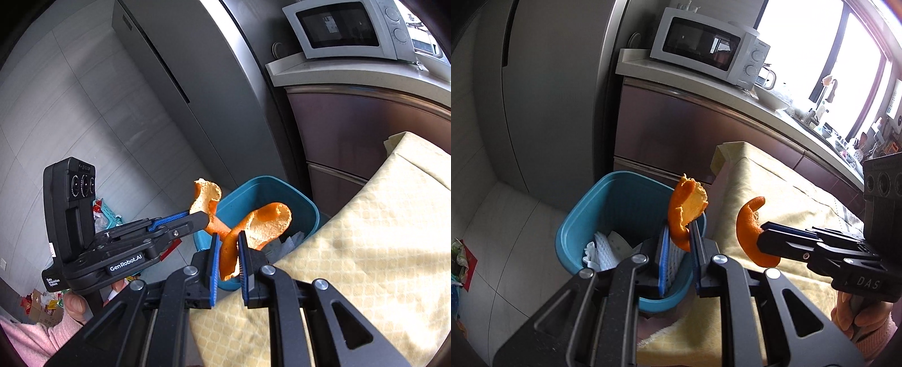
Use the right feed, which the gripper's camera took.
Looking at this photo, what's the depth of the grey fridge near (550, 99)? 40.2 centimetres.
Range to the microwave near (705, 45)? 50.7 centimetres.
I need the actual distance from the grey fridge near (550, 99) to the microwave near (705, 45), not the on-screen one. 58.8 centimetres.
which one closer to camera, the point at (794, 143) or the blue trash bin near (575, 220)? The blue trash bin near (575, 220).
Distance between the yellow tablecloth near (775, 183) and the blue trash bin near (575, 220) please 37.1 centimetres.
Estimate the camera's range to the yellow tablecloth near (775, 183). 32.3 centimetres.
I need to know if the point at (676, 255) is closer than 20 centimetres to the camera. No.
